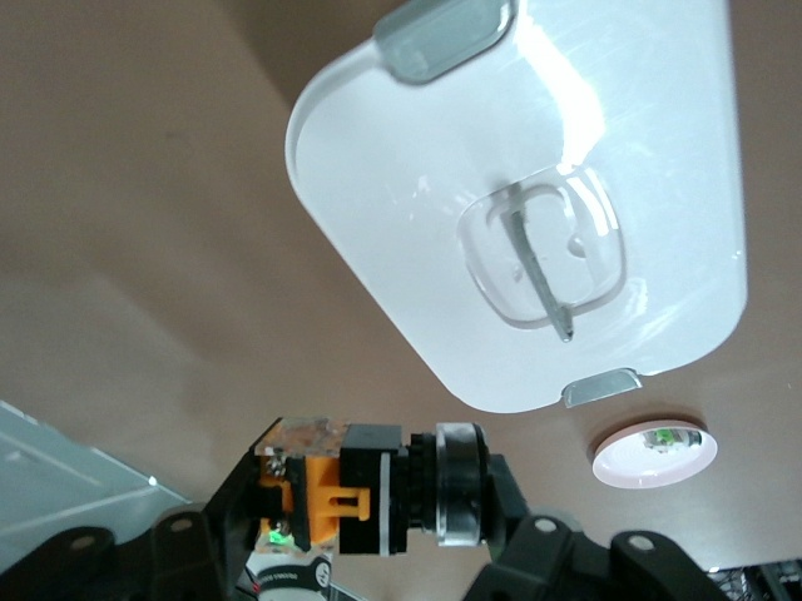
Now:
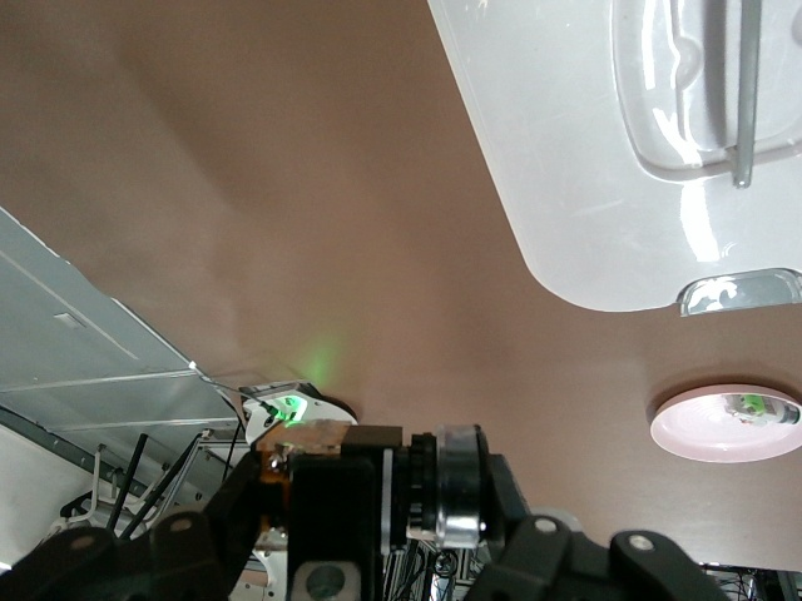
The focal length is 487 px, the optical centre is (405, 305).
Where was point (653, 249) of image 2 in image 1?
[533, 369]
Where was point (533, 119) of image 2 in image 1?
[428, 308]
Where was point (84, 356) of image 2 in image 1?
[40, 492]
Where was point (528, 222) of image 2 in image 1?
[441, 366]
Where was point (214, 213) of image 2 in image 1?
[186, 365]
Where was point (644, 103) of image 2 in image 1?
[497, 288]
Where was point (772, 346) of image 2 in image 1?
[663, 388]
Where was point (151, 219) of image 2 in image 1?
[127, 379]
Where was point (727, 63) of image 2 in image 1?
[539, 268]
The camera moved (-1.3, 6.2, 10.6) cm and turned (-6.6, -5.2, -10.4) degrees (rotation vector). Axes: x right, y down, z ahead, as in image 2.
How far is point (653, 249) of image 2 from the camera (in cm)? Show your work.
In image 1: (533, 369)
Lens distortion: small
Without the rotation = (533, 369) rotated by (6.6, 5.2, 10.4) degrees = (571, 340)
Parallax in y = 340 - 249 = 91 px
Pixels from centre = 340 - 305 = 35 px
Depth = (focal length * move down - pixels from centre * move ahead) / parallax = (487 * 6.2 - 35 * 10.6) / 91 = (3019.4 - 371) / 91 = 2648.4 / 91 = 29.1 cm
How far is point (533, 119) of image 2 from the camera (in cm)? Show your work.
In image 1: (428, 308)
Lens distortion: small
Without the rotation = (428, 308) rotated by (6.6, 5.2, 10.4) degrees = (477, 260)
Parallax in y = 260 - 119 = 141 px
Pixels from centre = 260 - 305 = -45 px
Depth = (focal length * move down - pixels from centre * move ahead) / parallax = (487 * 6.2 - (-45) * 10.6) / 141 = (3019.4 - (-477)) / 141 = 3496.4 / 141 = 24.8 cm
